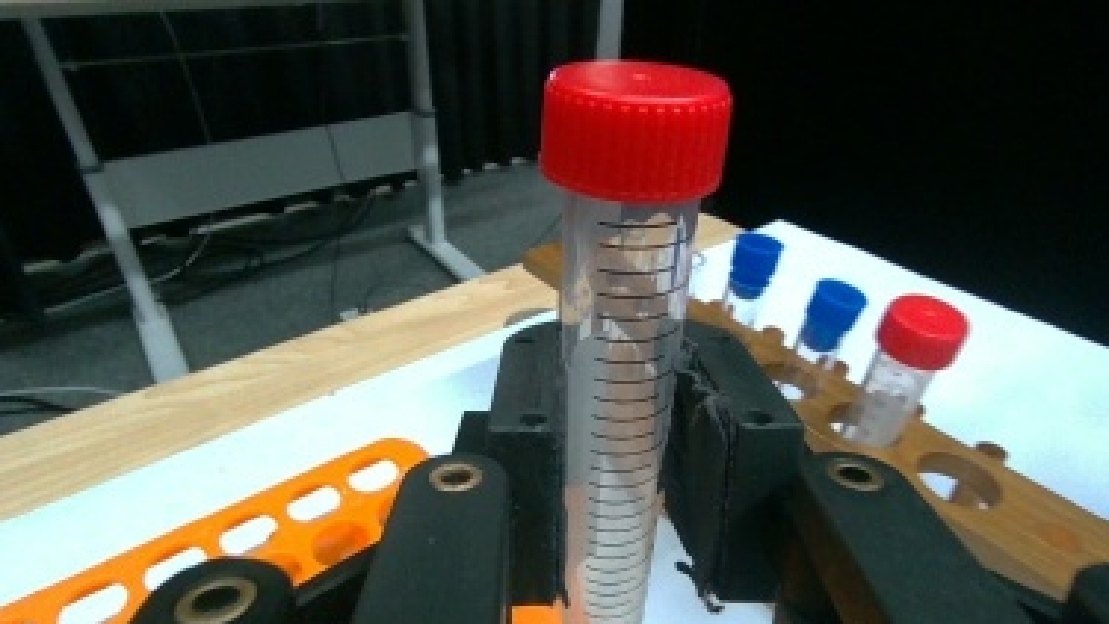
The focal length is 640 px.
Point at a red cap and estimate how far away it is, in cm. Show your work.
Position in the image: (637, 113)
Opposite edges: (542, 133), (726, 133)
Size in pixels = 726 − 542 = 184 px
True size ≈ 1.7 cm
Depth = focal length × true size / size in pixels = 640 × 1.7 / 184 = 5.9 cm
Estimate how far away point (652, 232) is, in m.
0.064
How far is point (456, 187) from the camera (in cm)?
228.8
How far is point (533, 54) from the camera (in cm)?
231.3
